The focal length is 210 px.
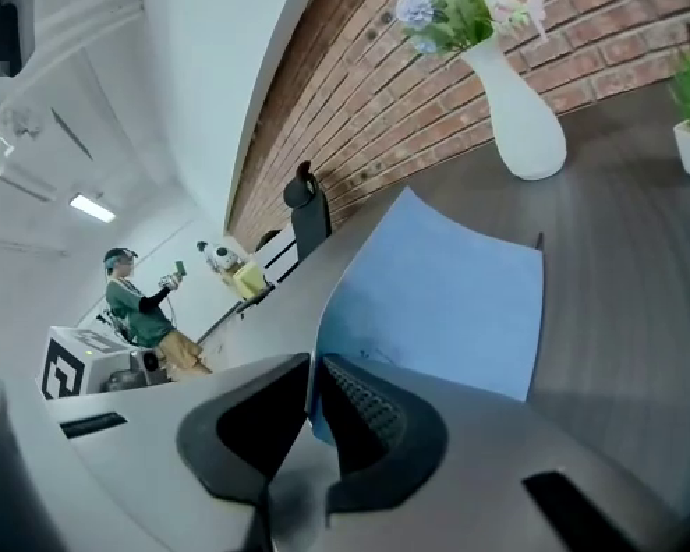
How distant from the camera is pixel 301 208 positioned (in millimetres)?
998

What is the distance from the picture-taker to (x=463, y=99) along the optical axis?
0.421m

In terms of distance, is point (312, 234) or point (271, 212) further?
point (271, 212)

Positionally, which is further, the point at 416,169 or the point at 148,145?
the point at 148,145

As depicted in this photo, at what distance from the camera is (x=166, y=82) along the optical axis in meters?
0.881

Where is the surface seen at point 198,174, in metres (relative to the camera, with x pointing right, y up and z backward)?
(-1.738, 1.189, -1.969)

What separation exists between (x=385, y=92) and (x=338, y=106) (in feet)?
0.695

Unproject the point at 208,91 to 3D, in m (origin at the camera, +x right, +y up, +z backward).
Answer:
(-0.746, 1.030, -0.762)

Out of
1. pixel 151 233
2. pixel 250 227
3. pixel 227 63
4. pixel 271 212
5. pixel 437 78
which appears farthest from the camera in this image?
pixel 151 233

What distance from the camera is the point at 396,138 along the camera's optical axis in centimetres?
63.0

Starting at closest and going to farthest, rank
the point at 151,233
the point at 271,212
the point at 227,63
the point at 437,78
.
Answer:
the point at 437,78 < the point at 227,63 < the point at 271,212 < the point at 151,233

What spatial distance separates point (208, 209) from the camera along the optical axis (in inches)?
116.09

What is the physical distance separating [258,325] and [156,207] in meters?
4.329

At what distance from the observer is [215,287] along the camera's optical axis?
350.9 cm

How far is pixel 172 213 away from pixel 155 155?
1202 mm

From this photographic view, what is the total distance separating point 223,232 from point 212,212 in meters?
0.441

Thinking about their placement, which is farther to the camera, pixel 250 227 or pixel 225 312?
pixel 225 312

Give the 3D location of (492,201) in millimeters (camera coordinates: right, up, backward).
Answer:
(229, 108, -281)

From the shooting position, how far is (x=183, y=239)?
3.223 meters

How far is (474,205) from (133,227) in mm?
4850

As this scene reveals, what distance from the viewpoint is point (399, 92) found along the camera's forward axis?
499mm

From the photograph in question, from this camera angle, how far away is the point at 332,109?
67.0cm

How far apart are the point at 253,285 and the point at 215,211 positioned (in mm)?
1864
